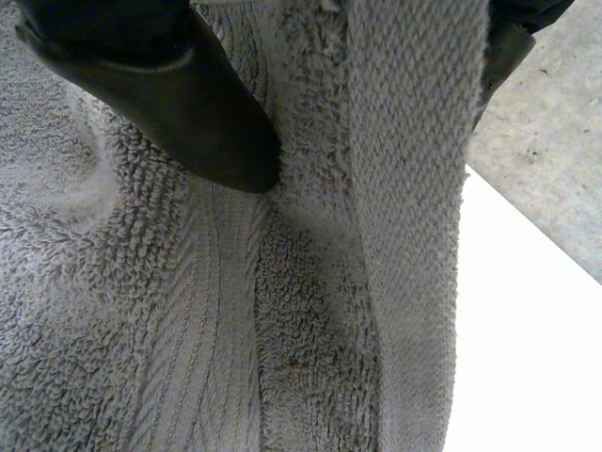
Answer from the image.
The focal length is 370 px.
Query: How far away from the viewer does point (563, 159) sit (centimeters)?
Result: Approximately 54.3 cm.
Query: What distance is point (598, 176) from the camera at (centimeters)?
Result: Looks like 52.2 cm.
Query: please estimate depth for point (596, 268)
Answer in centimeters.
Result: Its depth is about 54.4 cm.
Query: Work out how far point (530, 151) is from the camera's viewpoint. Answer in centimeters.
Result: It's 56.8 cm away.
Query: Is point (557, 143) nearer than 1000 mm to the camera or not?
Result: Yep
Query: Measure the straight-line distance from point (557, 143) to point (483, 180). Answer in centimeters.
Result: It comes to 11.0 cm.
